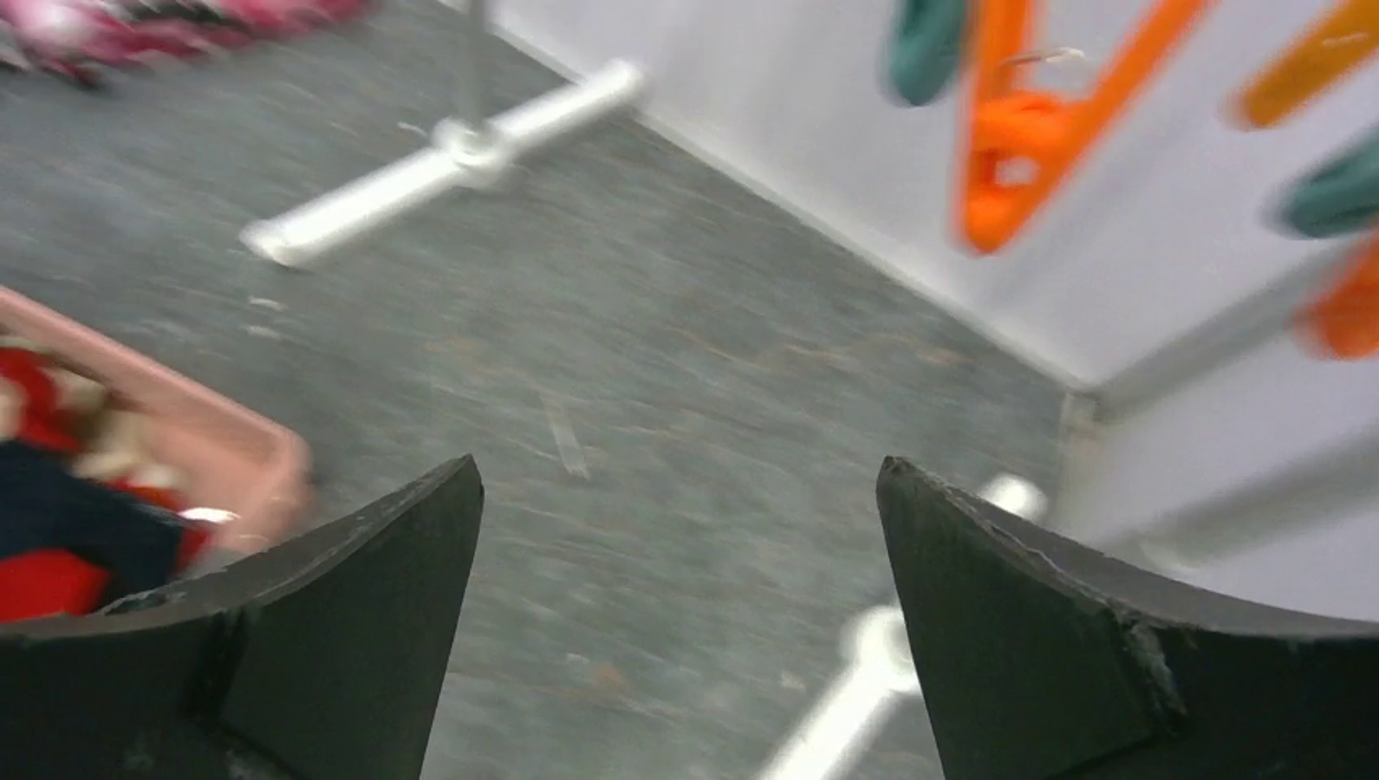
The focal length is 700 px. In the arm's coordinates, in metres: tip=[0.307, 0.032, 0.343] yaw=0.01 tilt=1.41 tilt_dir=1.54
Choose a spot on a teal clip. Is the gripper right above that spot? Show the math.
Teal clip: pixel (926, 47)
Going straight down, the gripper lands at: (550, 680)
Error right in the picture ≈ 0.036 m
Error up in the picture ≈ 0.070 m
Picture right, in the arm's axes = (cos(yaw), sin(yaw)) = (cos(0.01), sin(0.01)) = (1.000, 0.010)
Picture up, in the arm's axes = (-sin(yaw), cos(yaw)) = (-0.010, 1.000)
Move = error right × picture right + error up × picture up = 0.036 × (1.000, 0.010) + 0.070 × (-0.010, 1.000) = (0.035, 0.070) m
New position = tip + move = (0.307, 0.032) + (0.035, 0.070) = (0.342, 0.102) m
Length of the move = √(0.035² + 0.070²) = 0.078 m
Lined up (within 0.02 m)? 0.078 ≥ 0.02, so no
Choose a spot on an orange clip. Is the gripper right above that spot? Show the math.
Orange clip: pixel (1031, 125)
Going straight down, the gripper lands at: (550, 680)
Error right in the picture ≈ 0.041 m
Error up in the picture ≈ 0.035 m
Picture right, in the arm's axes = (cos(yaw), sin(yaw)) = (cos(0.01), sin(0.01)) = (1.000, 0.010)
Picture up, in the arm's axes = (-sin(yaw), cos(yaw)) = (-0.010, 1.000)
Move = error right × picture right + error up × picture up = 0.041 × (1.000, 0.010) + 0.035 × (-0.010, 1.000) = (0.041, 0.035) m
New position = tip + move = (0.307, 0.032) + (0.041, 0.035) = (0.348, 0.067) m
Length of the move = √(0.041² + 0.035²) = 0.054 m
Lined up (within 0.02 m)? 0.054 ≥ 0.02, so no
